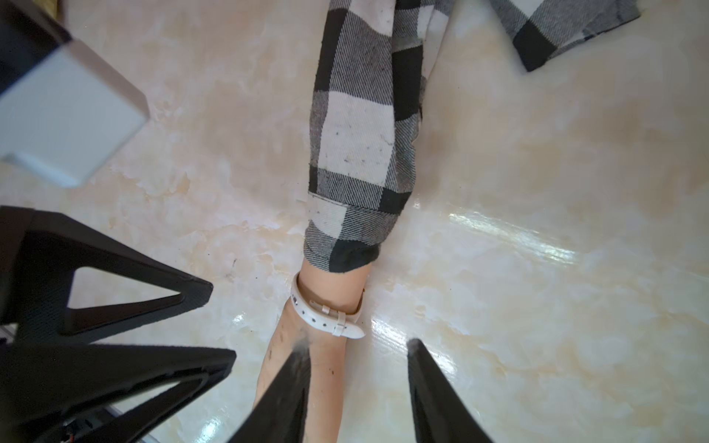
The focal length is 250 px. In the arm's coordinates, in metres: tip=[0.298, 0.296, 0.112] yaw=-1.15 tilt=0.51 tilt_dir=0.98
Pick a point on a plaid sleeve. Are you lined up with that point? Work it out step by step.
Plaid sleeve: at (547, 26)
Spot straight below the gripper: (391, 285)
Gap right in the image ≈ 0.088 m
Gap up in the image ≈ 0.148 m
Image right, in the arm's axes = (cos(yaw), sin(yaw)) = (cos(-1.15), sin(-1.15)) = (0.408, -0.913)
Image up, in the arm's axes = (-sin(yaw), cos(yaw)) = (0.913, 0.408)
Move = gap right × image right + gap up × image up = 0.088 × (0.408, -0.913) + 0.148 × (0.913, 0.408) = (0.171, -0.020) m
Goal = tip + move = (0.298, 0.296) + (0.171, -0.020) = (0.469, 0.276) m
Length of the move = √(0.171² + (-0.020)²) = 0.172 m
Lined up (within 0.02 m)? 0.172 ≥ 0.02, so no
